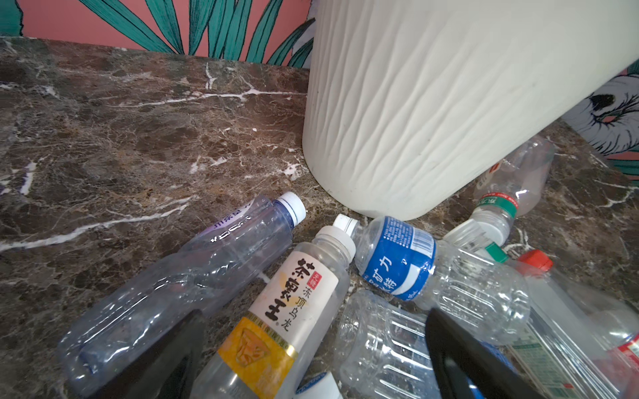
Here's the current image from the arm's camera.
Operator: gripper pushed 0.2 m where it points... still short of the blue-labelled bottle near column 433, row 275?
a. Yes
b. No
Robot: b.
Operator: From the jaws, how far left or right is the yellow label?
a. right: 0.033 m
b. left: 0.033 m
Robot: b.
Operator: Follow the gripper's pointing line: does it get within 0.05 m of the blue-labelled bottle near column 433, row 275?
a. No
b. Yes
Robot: a.
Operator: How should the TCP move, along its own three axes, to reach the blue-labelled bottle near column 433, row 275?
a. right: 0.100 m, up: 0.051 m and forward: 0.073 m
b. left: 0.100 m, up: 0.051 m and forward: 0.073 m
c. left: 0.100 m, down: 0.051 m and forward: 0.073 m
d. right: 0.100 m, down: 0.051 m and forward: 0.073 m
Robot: d.
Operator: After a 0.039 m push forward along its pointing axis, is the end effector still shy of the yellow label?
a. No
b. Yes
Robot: a.
